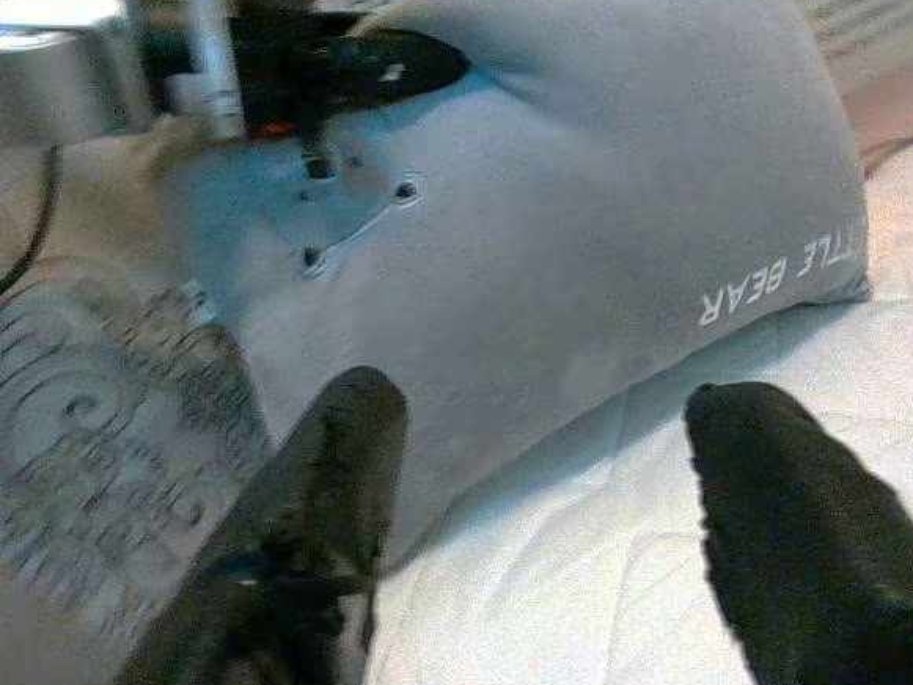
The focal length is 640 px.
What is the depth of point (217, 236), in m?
0.31
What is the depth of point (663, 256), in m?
0.34
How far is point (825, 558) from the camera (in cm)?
6.4
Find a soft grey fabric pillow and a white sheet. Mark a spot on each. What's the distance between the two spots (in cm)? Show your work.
Soft grey fabric pillow: at (637, 183), depth ≈ 33.0 cm
White sheet: at (553, 608), depth ≈ 29.9 cm
Offset across the image ≈ 21.3 cm
Depth offset = 33.0 - 29.9 = 3.1 cm
Total distance = √(offset across the image² + depth offset²) = √(21.3² + 3.1²) = 21.5 cm
